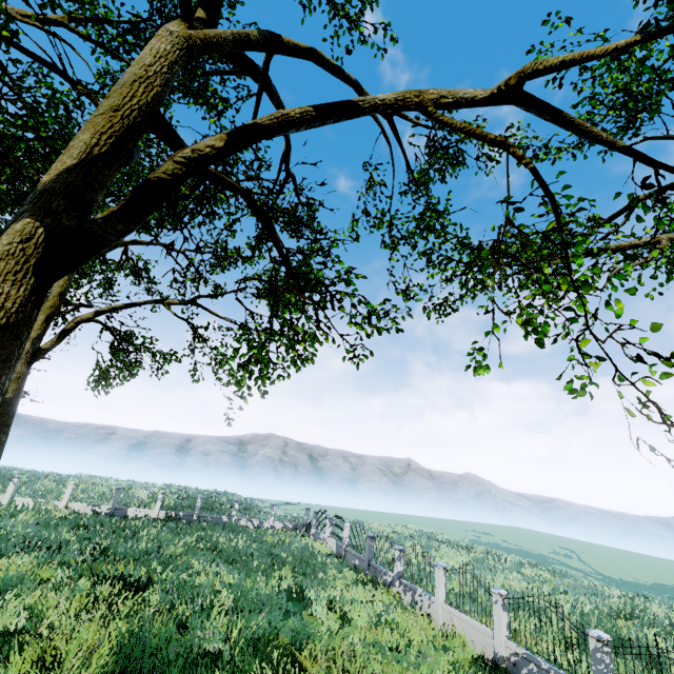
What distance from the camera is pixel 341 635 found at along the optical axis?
11289mm

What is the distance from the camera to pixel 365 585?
17969 mm

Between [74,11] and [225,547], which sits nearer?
[74,11]

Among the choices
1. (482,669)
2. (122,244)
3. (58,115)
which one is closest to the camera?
(482,669)

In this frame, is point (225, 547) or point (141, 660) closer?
point (141, 660)

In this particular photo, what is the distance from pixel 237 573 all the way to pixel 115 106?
1836 centimetres

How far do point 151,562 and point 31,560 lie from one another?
183 inches

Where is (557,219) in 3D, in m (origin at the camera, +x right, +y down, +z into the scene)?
(3.56, -1.90, 5.45)

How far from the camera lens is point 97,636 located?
28.9 feet

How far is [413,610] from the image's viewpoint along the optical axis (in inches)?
566

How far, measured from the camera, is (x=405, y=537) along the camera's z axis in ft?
109

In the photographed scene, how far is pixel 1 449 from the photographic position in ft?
58.6

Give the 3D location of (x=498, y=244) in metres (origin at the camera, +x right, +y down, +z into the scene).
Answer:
(2.96, -1.69, 6.17)

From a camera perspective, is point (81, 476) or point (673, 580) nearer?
point (673, 580)

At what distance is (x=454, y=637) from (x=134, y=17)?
26.6 meters

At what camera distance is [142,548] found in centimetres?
1766

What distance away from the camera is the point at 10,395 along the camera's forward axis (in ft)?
60.2

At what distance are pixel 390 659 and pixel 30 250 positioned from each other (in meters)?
14.4

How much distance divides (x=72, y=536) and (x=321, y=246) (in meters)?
23.2

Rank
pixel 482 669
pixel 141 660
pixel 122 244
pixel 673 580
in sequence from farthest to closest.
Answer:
pixel 673 580
pixel 122 244
pixel 482 669
pixel 141 660

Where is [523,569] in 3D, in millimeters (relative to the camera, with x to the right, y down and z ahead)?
(14803, 18389, 26688)

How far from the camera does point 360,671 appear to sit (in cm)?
943

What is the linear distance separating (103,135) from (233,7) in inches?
449
